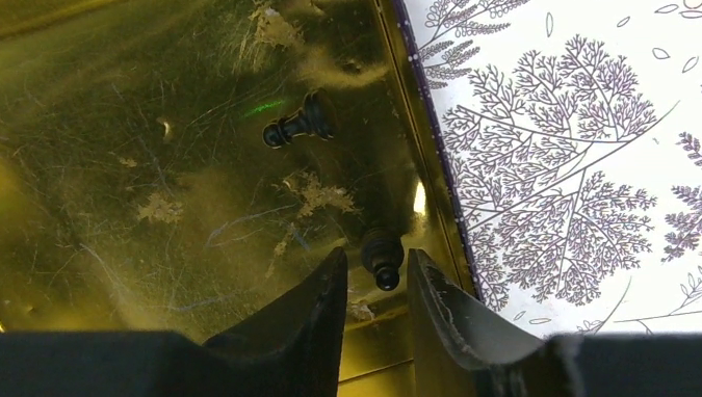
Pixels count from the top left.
Operator: How far is the point at x=687, y=222 from me, looking through this camera? Measure in cm. Use a full sentence.
Robot: The range from the camera to the point at x=687, y=222 is 16.9 cm.
Operator: Depth to the point at x=435, y=340, please. Measure in cm. Use a full sentence.
Robot: From where the picture was taken, the point at x=435, y=340 is about 7.4 cm away.
Operator: is the camera less than 30 cm away from the point at x=265, y=219
Robot: Yes.
Operator: Please tell me the depth of the point at x=546, y=27 as seen from the camera. Measure in cm. Use a full sentence.
Robot: The camera sees the point at x=546, y=27 at a depth of 14.5 cm.
Operator: How far into the scene is the point at x=25, y=74, counting from the camera? Measure in cm. Use a full sentence.
Robot: The point at x=25, y=74 lies at roughly 14.5 cm from the camera.
Operator: Calculate the distance from the point at x=141, y=14 to the point at x=546, y=27. Measure in cm. Use a full sentence.
Robot: The estimated distance from the point at x=546, y=27 to the point at x=141, y=14 is 12.7 cm.
Operator: How far off is the point at x=141, y=14 from whoever took this picture? Measure in cm. Use a full sentence.
Robot: The point at x=141, y=14 has a depth from the camera of 13.9 cm.
Operator: how far between the point at x=687, y=222 and the point at x=25, y=74
Measure in cm. Use a full sentence.
Robot: Measured point to point, the point at x=687, y=222 and the point at x=25, y=74 are 24.1 cm apart.
